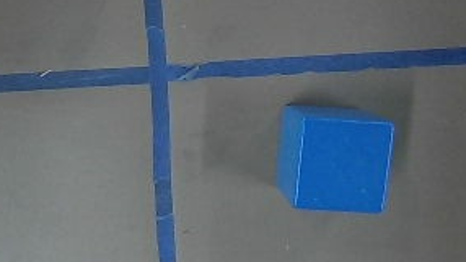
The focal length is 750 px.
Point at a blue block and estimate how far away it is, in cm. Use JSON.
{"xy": [334, 150], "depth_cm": 38.7}
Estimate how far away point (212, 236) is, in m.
0.445
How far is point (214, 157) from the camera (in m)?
0.437
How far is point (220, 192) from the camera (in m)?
0.440
